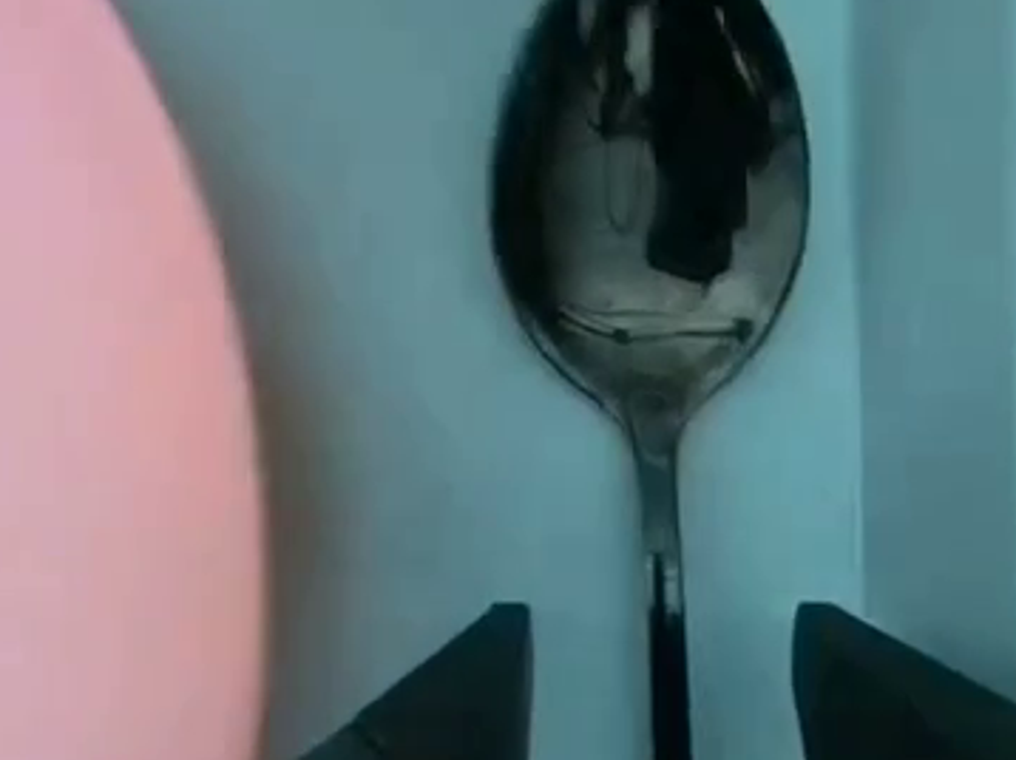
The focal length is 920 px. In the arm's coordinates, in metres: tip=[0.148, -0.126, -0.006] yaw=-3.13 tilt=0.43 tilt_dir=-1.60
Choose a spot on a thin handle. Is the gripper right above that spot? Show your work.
Thin handle: at (656, 596)
Going straight down, the gripper lands at: (668, 647)
Gap right in the image ≈ -0.001 m
Gap up in the image ≈ 0.007 m
Image right, in the arm's axes = (cos(yaw), sin(yaw)) = (cos(-3.13), sin(-3.13)) = (-1.000, -0.012)
Image up, in the arm's axes = (-sin(yaw), cos(yaw)) = (0.012, -1.000)
Move = gap right × image right + gap up × image up = -0.001 × (-1.000, -0.012) + 0.007 × (0.012, -1.000) = (0.001, -0.007) m
Goal = tip + move = (0.148, -0.126) + (0.001, -0.007) = (0.149, -0.133) m
Distance to move = √(0.001² + (-0.007)²) = 0.007 m
Lined up (within 0.02 m)? 0.007 < 0.02, so yes
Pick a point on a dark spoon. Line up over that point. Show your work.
Dark spoon: at (654, 180)
Going straight down, the gripper lands at: (668, 647)
Gap right in the image ≈ -0.002 m
Gap up in the image ≈ 0.058 m
Image right, in the arm's axes = (cos(yaw), sin(yaw)) = (cos(-3.13), sin(-3.13)) = (-1.000, -0.012)
Image up, in the arm's axes = (-sin(yaw), cos(yaw)) = (0.012, -1.000)
Move = gap right × image right + gap up × image up = -0.002 × (-1.000, -0.012) + 0.058 × (0.012, -1.000) = (0.003, -0.058) m
Goal = tip + move = (0.148, -0.126) + (0.003, -0.058) = (0.151, -0.184) m
Distance to move = √(0.003² + (-0.058)²) = 0.058 m
Lined up before the move (within 0.02 m)? 0.058 ≥ 0.02, so no
